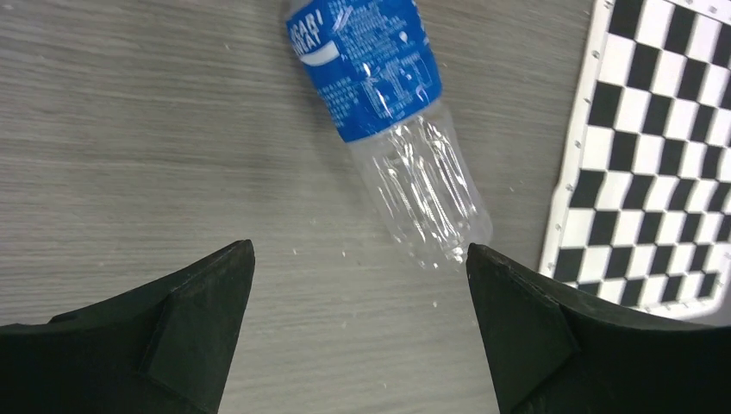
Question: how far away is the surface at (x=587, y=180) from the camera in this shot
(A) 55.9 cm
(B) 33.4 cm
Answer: B

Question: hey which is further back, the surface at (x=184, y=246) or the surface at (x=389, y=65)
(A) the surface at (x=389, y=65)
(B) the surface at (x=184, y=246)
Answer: B

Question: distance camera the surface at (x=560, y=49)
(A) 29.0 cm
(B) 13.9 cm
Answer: A

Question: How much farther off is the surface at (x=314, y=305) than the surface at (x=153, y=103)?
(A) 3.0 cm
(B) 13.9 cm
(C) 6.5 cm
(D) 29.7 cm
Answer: C

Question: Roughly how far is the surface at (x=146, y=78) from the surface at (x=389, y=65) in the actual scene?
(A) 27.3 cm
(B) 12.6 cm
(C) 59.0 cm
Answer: B

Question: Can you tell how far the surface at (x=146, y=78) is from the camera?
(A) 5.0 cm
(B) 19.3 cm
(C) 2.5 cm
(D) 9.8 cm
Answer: B

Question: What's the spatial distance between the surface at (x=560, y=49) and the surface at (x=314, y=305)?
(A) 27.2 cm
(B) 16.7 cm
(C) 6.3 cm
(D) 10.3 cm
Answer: A

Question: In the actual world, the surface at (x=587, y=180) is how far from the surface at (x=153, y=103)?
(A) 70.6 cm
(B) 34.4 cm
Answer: B

